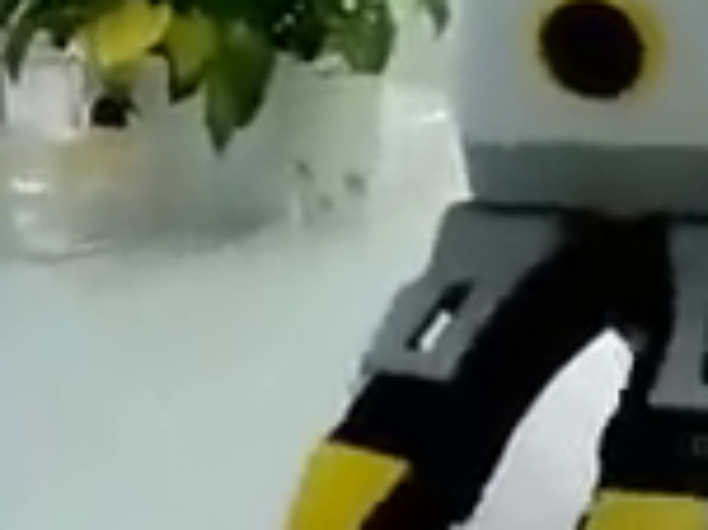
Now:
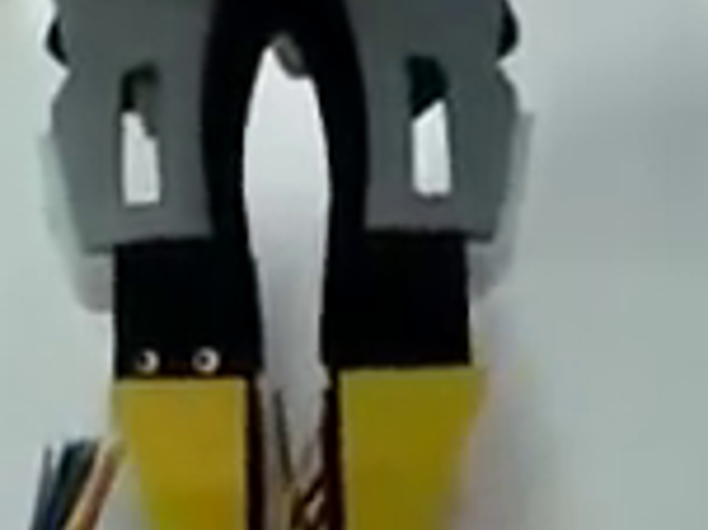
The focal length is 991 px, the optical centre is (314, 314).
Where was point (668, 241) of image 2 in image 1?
out of view
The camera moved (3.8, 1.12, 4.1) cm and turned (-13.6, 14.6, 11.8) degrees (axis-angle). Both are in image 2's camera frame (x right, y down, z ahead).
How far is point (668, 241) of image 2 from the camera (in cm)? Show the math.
Match in image 1: out of view, so can't triangulate
Depth by eye ~ 26.3 cm
